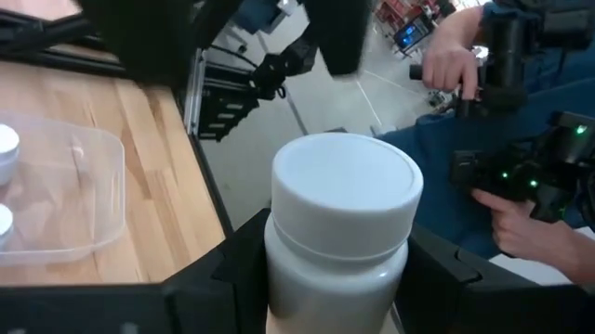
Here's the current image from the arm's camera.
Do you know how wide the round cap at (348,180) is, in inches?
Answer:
1.3 in
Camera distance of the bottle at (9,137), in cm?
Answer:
31.7 cm
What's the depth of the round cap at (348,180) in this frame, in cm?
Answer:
7.0 cm
